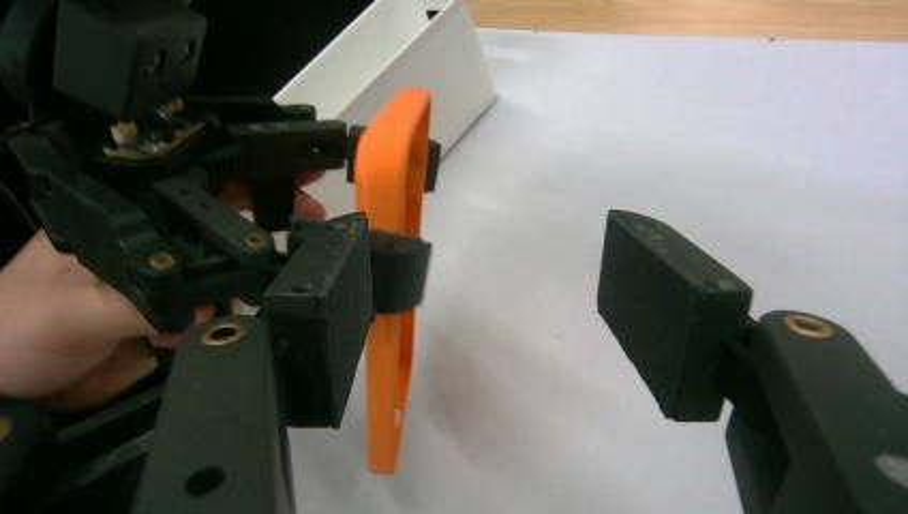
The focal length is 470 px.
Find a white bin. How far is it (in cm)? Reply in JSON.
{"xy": [401, 65], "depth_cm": 31.9}
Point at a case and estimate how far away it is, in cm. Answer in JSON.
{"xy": [388, 352], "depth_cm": 15.8}
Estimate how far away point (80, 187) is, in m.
0.130
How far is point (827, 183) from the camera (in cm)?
23.7
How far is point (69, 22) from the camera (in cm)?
12.9
